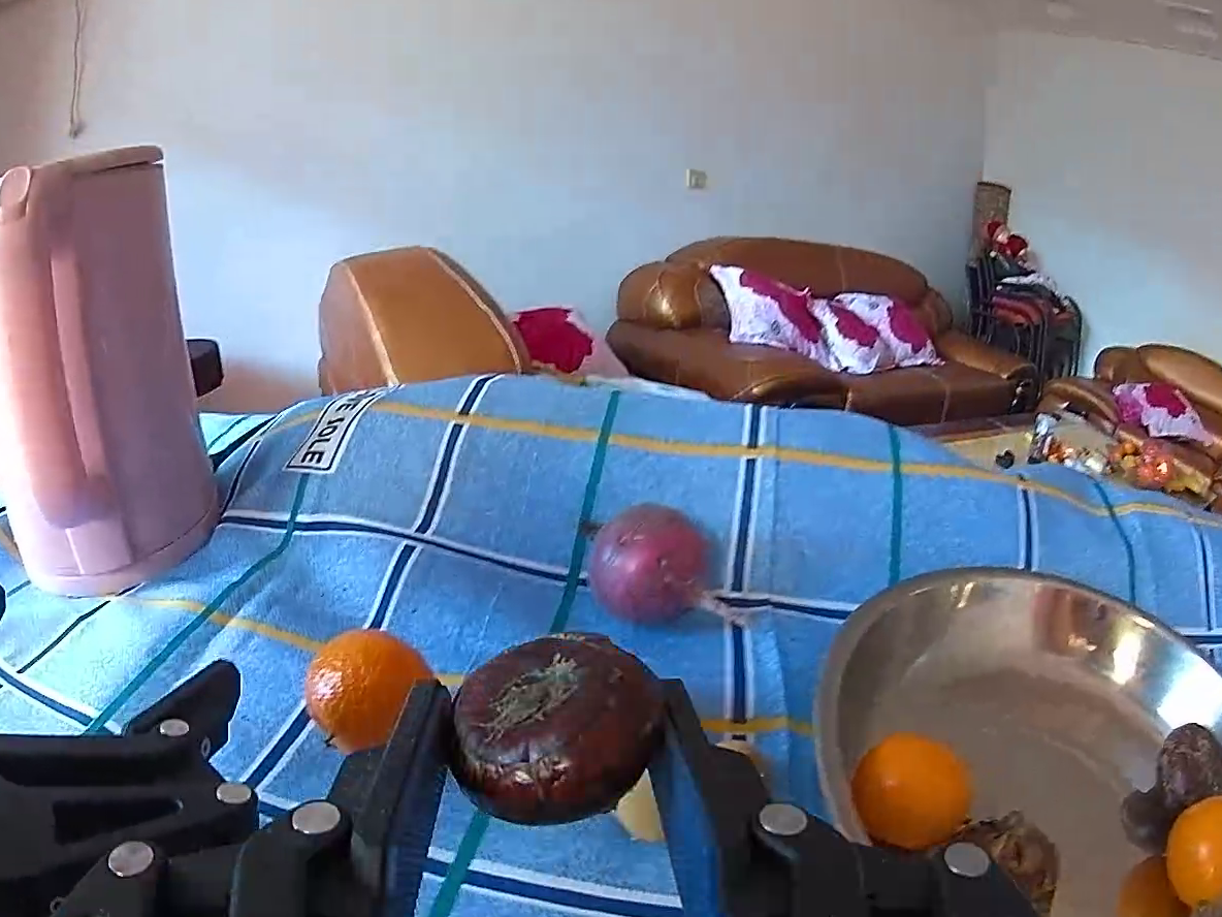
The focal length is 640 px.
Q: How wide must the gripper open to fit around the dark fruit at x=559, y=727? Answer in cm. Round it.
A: About 4 cm across.
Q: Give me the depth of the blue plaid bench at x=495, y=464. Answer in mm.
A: Around 330 mm.
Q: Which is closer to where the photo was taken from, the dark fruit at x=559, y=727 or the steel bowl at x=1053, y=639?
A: Looks like the dark fruit.
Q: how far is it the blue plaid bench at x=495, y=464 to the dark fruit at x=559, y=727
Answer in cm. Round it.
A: Close to 24 cm.
